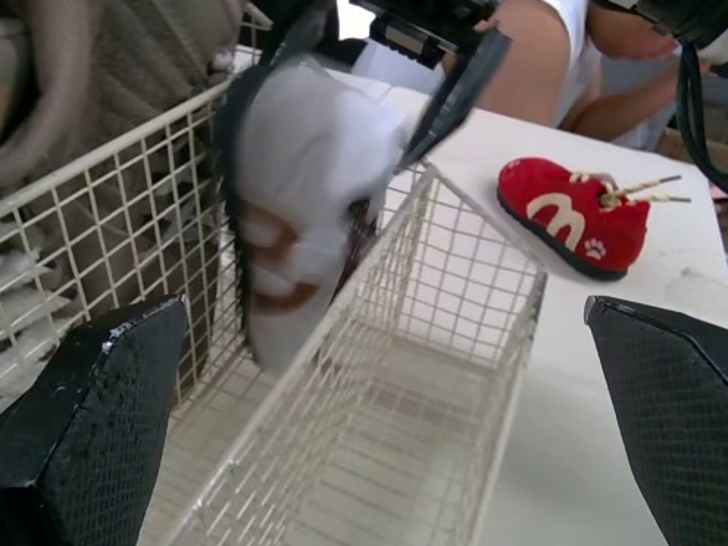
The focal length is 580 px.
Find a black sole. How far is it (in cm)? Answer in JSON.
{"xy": [587, 270], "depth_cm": 46.8}
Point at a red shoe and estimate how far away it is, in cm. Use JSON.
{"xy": [587, 220], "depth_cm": 46.1}
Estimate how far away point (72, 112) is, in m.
0.14
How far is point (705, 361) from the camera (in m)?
0.07
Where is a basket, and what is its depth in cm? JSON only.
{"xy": [322, 492], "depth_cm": 30.0}
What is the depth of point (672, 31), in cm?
25.2
